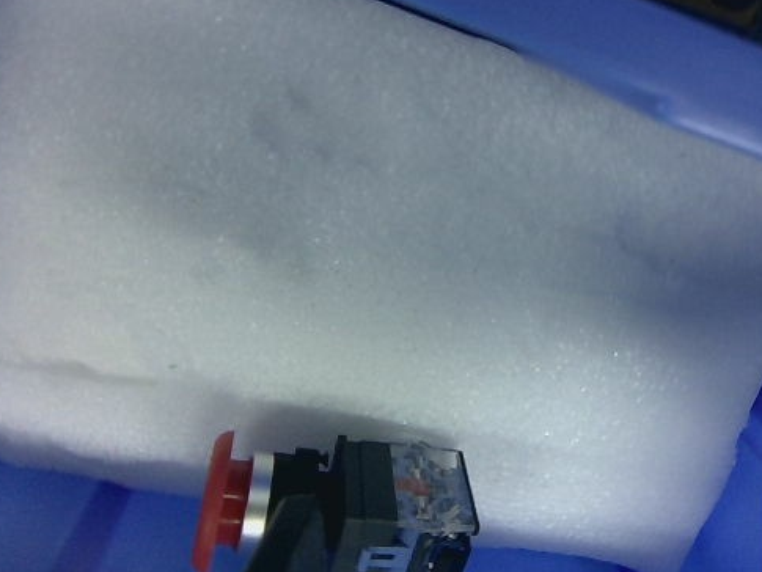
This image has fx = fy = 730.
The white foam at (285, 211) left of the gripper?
Yes
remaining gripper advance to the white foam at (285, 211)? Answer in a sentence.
The white foam at (285, 211) is 0.053 m ahead.
